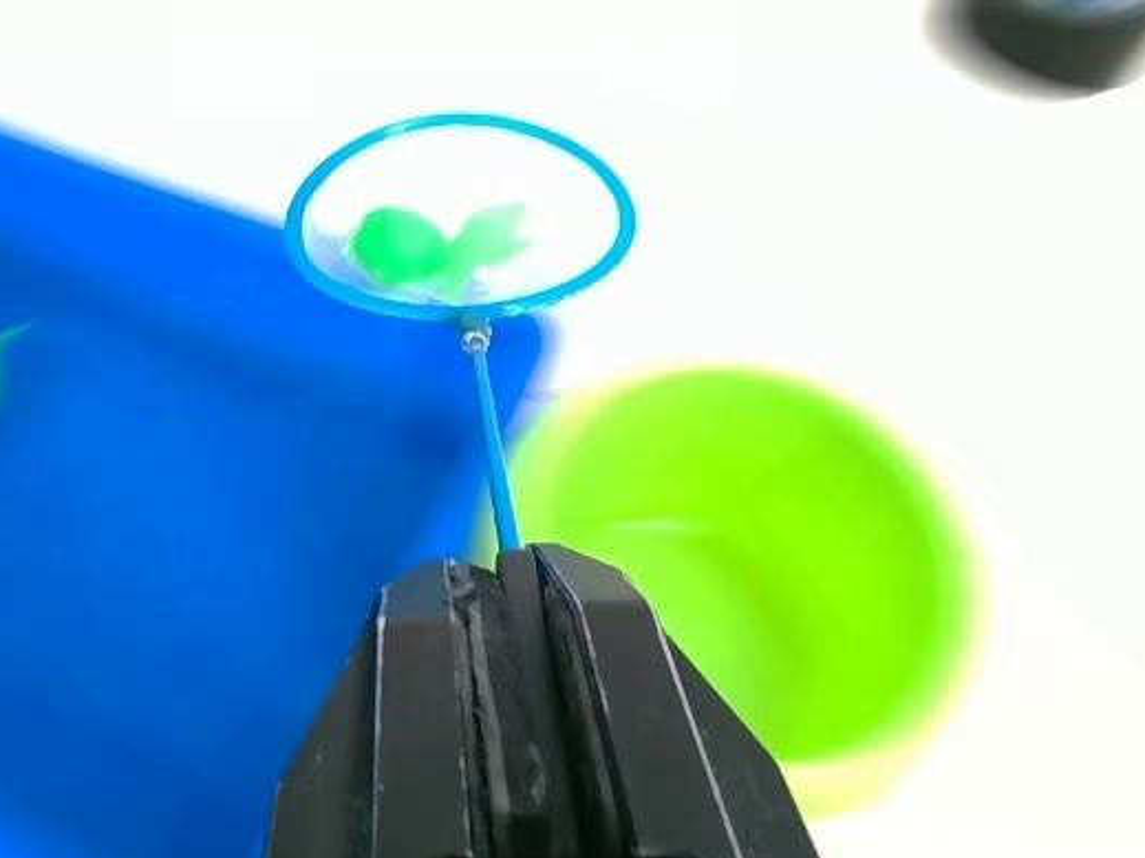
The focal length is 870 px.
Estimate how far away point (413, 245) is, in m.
0.196
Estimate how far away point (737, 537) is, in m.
0.250
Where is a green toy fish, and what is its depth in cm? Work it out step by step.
Position in the image: (398, 248)
Opposite edges: (351, 255), (521, 250)
Apparent size = √((521 − 351)² + (255 − 250)²) = 170 px
Physical size ≈ 4.0 cm
Distance = focal length × physical size ÷ apparent size = 870 × 4.0 ÷ 170 = 20.5 cm
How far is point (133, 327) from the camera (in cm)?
30.7
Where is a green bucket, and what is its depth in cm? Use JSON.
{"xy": [722, 519], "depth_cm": 25.1}
